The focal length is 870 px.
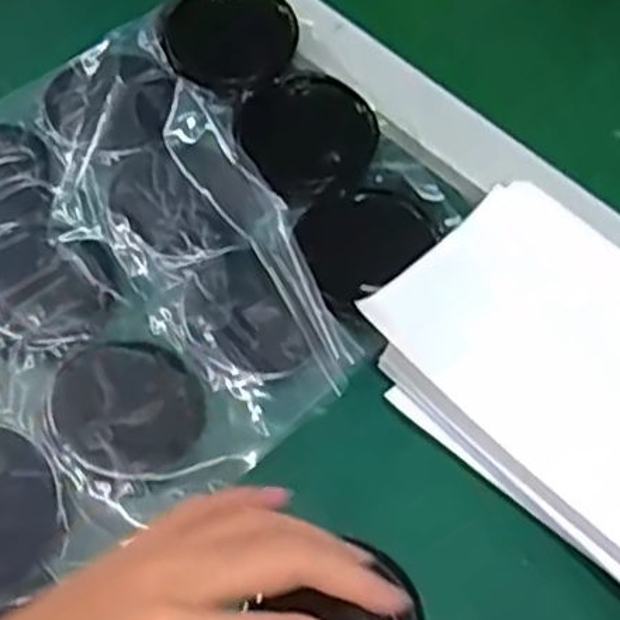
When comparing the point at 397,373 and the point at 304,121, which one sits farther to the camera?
the point at 304,121

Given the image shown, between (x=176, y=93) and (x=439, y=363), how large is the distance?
222 mm

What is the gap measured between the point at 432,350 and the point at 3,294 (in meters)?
0.217

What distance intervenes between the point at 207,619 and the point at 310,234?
24.2 centimetres

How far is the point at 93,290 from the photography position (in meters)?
0.452

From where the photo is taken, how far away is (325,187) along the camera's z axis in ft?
1.580

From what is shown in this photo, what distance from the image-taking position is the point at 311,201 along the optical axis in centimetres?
47.6

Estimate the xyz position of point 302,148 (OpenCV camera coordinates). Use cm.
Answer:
(-0.5, -8.7, 49.8)

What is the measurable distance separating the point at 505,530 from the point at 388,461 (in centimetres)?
6.4

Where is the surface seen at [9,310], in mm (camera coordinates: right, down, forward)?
(-152, 0, 430)

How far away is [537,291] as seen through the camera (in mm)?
434

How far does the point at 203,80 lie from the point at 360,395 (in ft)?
0.716

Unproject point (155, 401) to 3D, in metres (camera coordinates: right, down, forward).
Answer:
(-0.076, 0.045, 0.417)

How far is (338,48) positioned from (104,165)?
0.525 feet

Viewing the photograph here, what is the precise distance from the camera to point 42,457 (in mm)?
392

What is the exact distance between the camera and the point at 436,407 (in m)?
0.421

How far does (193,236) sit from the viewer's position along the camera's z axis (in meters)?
0.472

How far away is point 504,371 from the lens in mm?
428

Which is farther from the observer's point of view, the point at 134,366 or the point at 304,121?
the point at 304,121

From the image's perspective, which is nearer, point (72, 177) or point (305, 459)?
point (305, 459)

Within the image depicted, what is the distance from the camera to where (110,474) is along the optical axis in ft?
1.292
